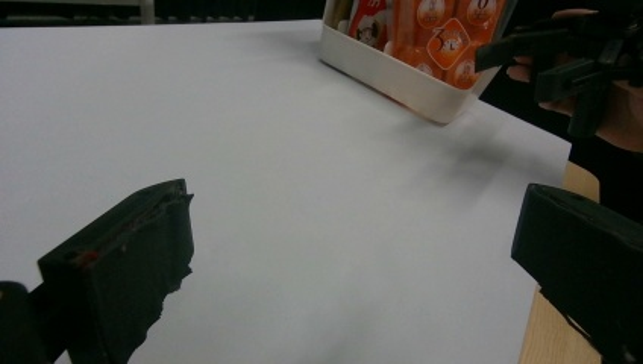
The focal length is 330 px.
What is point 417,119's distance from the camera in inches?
16.29

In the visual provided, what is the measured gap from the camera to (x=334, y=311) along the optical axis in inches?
6.91

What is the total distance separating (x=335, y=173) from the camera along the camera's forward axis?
27.3 cm

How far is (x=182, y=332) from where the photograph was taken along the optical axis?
0.481 ft

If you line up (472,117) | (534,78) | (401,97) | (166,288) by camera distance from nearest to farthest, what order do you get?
(166,288)
(534,78)
(401,97)
(472,117)

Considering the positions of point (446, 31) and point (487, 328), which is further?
point (446, 31)

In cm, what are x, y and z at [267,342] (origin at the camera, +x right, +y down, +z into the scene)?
(-2.5, 7.5, 15.4)

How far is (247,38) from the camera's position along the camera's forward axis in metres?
0.472

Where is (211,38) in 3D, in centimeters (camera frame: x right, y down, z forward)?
(-14.5, -19.1, 43.6)

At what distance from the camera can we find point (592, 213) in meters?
0.072

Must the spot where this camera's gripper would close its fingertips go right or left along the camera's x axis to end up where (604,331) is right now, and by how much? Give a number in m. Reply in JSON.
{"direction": "right", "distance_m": 0.048}

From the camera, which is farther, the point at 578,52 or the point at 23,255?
the point at 578,52

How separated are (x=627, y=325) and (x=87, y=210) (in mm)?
223

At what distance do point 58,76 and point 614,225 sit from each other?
363 millimetres

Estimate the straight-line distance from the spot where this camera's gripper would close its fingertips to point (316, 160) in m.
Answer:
0.171

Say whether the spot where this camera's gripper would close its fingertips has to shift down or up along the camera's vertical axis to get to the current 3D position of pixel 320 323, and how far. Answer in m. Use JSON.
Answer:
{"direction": "down", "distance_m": 0.066}

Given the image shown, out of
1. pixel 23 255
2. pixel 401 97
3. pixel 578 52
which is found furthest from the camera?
pixel 401 97

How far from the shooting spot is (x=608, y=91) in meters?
0.306

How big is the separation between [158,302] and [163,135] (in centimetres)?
20.7

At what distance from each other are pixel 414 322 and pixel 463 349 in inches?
1.13

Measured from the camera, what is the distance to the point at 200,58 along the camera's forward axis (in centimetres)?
37.7

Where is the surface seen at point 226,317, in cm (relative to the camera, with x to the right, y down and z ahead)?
(-4.5, 6.6, 15.8)

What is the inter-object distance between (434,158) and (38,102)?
0.344m

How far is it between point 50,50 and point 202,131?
0.176 meters

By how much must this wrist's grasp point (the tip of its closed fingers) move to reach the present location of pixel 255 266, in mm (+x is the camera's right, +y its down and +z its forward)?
(-47, 41, 71)

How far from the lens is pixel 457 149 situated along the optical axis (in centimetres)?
37.4

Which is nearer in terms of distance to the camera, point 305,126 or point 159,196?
point 159,196
